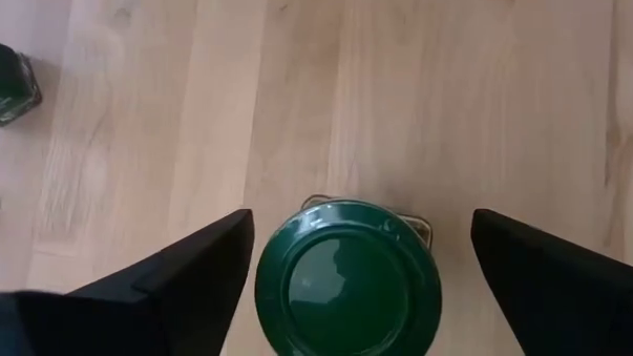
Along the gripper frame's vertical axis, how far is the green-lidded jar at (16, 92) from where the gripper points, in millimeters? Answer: Up 29 millimeters.
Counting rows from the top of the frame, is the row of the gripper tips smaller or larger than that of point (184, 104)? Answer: Larger.
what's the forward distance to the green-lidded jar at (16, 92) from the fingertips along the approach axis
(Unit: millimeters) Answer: Approx. 119 millimeters.
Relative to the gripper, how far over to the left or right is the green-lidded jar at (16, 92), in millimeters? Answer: Left 208 millimeters.
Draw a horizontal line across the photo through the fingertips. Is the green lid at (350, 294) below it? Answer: Yes.
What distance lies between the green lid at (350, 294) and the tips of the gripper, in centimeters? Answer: Approx. 3.3 centimeters.
